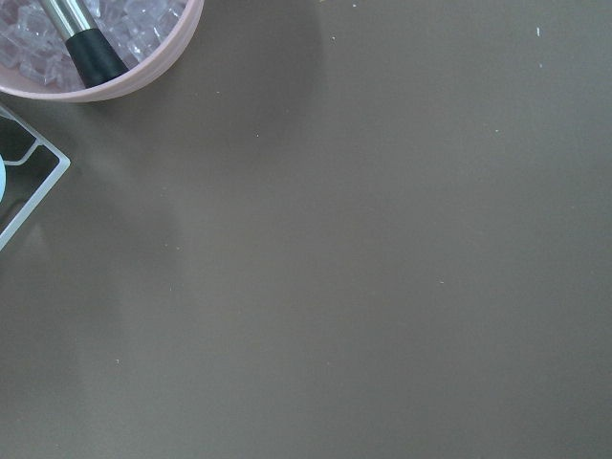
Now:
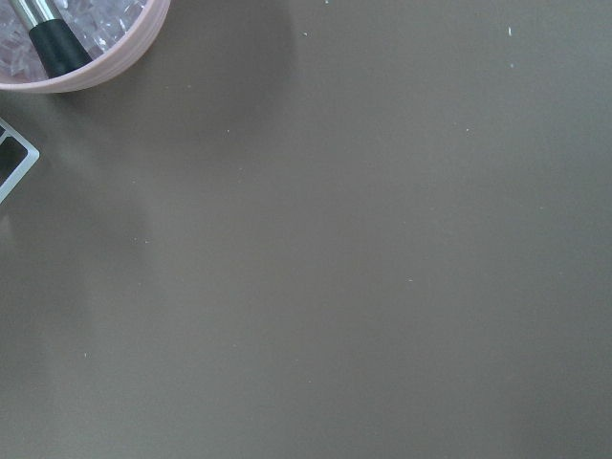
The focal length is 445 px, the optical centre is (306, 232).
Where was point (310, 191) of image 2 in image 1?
[340, 195]
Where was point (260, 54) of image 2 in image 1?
[288, 59]
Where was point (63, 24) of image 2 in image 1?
[99, 33]
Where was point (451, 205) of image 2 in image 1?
[482, 206]
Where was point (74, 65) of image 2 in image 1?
[110, 74]
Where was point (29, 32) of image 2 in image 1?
[65, 41]
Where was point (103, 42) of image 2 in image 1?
[138, 50]
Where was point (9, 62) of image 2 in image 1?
[42, 72]
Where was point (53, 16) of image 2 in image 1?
[89, 26]
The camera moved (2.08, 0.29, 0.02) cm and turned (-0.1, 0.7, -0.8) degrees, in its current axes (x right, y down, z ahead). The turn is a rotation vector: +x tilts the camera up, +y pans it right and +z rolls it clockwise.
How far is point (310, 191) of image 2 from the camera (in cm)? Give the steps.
Same point in image 1: (340, 195)
Lens distortion: small
With the camera's turn undone = (340, 195) rotated by (0.1, -0.7, 0.8) degrees = (335, 195)
Parallax in x = 335 - 310 = 25 px
Pixels from centre = 335 - 306 = 29 px
Depth = (focal length * move right - pixels from centre * move ahead) / parallax = (445 * 2.08 - 29 * 0.02) / 25 = (925.6 - 0.58) / 25 = 925.02 / 25 = 37.0 cm
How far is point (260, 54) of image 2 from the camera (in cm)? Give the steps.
Same point in image 1: (288, 59)
Lens distortion: small
With the camera's turn undone = (288, 59) rotated by (0.1, -0.7, 0.8) degrees = (285, 58)
Parallax in x = 285 - 260 = 25 px
Pixels from centre = 285 - 306 = -21 px
Depth = (focal length * move right - pixels from centre * move ahead) / parallax = (445 * 2.08 - (-21) * 0.02) / 25 = (925.6 - (-0.42)) / 25 = 926.02 / 25 = 37.0 cm
